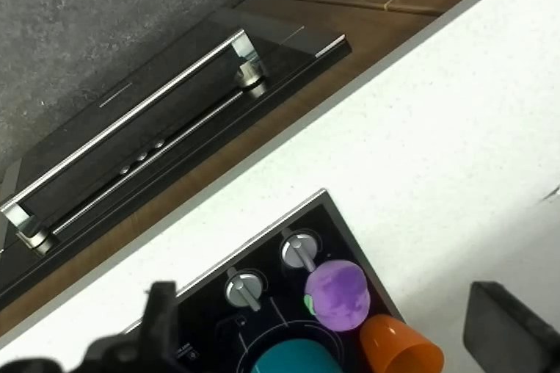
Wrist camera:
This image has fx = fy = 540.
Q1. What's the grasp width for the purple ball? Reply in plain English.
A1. 6.4 cm wide.

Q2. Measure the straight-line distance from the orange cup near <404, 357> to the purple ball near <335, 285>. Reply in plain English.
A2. Estimated: 14.5 cm.

